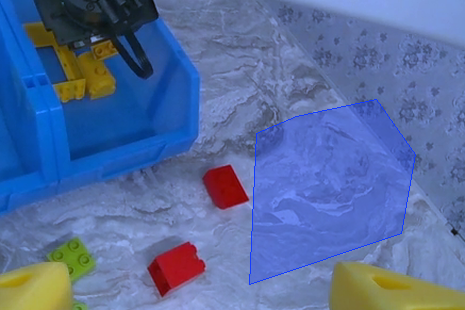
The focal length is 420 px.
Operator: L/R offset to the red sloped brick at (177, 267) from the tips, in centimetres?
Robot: I need to move sideways to line up with the red sloped brick at (177, 267), and the move is 2.0 cm to the left.
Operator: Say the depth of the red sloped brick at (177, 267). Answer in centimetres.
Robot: The red sloped brick at (177, 267) is at a depth of 37.8 cm.
